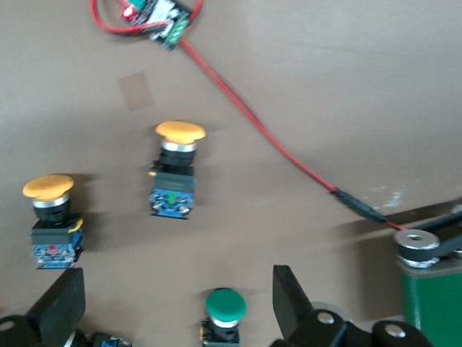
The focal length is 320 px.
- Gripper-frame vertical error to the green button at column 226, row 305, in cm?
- down by 9.4 cm
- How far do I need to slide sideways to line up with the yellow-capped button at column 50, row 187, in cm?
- left by 11.4 cm
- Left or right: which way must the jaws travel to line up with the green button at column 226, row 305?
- right
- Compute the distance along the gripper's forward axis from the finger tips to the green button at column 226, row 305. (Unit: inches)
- approx. 5.1 in
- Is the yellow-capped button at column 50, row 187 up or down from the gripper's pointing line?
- up
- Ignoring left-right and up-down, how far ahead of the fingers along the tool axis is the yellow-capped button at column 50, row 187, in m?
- approx. 0.102 m
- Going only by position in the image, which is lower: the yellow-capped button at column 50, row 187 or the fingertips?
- the fingertips
